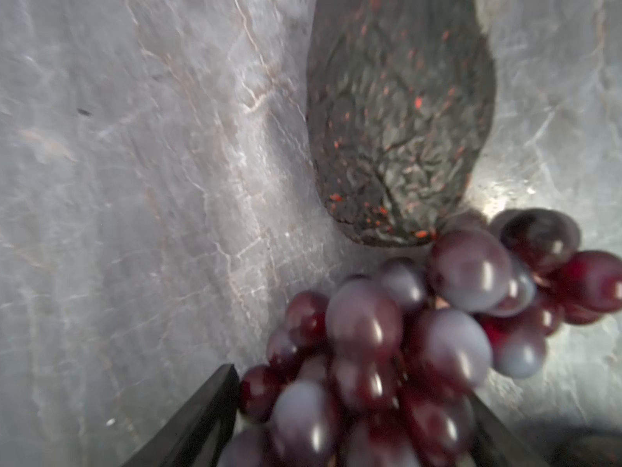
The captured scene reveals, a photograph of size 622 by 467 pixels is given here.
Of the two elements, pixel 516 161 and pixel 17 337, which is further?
pixel 17 337

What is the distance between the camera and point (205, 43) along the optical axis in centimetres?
10.7

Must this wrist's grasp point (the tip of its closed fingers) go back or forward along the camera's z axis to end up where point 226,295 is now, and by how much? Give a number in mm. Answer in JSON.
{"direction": "forward", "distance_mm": 22}

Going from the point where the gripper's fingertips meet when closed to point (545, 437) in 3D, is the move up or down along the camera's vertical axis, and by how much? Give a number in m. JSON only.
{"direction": "down", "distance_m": 0.029}

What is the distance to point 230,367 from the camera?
9.3 cm

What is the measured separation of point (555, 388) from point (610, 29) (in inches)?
5.05

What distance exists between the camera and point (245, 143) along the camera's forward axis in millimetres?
109

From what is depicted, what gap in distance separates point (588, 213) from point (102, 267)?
0.664 ft

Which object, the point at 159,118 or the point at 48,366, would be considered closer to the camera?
the point at 159,118

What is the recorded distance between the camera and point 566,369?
99 mm

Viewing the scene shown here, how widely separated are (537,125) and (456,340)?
87 mm

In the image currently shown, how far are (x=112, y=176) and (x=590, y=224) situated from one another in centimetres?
19.5

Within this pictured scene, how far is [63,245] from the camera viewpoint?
0.125m

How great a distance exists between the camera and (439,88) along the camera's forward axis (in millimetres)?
56

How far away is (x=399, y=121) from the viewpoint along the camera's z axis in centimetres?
5.7

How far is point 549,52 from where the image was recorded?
3.52 inches

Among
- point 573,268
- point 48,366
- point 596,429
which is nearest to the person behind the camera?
point 573,268

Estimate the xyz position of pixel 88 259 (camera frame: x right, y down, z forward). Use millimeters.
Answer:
(-100, 11, 124)

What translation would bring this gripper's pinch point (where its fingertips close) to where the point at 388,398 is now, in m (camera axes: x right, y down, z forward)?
(0.014, -0.012, -0.031)

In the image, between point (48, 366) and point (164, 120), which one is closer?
point (164, 120)

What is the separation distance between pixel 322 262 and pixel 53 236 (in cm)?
12.3

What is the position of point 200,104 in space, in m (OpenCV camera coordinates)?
(-0.045, -0.050, 0.110)

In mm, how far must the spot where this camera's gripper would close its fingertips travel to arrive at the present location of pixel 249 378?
27

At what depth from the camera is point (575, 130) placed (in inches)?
3.57

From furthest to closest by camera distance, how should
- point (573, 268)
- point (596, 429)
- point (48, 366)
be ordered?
point (48, 366), point (596, 429), point (573, 268)

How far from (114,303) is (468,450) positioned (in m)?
0.143

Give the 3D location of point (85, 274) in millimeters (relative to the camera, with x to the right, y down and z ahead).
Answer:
(-102, 17, 125)
